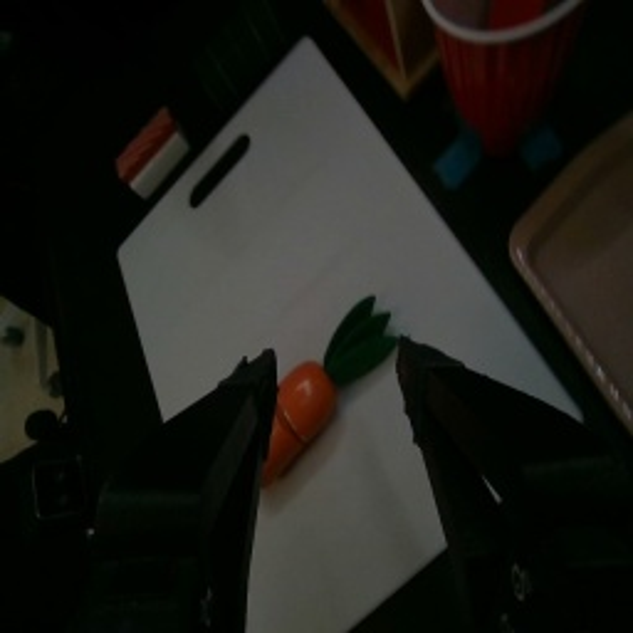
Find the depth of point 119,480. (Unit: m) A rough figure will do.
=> Its depth is about 0.07 m.
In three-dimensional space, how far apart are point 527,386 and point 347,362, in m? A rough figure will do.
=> Estimated: 0.12 m.
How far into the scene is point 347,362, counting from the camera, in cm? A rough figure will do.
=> Somewhere near 28 cm.
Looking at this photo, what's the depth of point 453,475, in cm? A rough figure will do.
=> That's 11 cm.
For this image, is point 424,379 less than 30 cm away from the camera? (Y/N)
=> Y
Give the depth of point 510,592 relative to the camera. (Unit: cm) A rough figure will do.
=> Depth: 8 cm.
